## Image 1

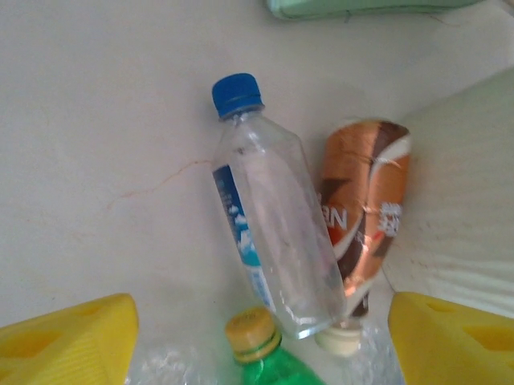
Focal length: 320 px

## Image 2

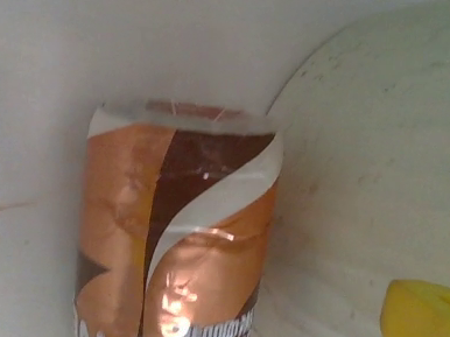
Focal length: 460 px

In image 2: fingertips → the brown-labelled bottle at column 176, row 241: 0.03 m
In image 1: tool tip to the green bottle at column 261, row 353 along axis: 0.05 m
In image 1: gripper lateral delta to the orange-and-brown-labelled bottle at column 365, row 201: Right: 0.07 m
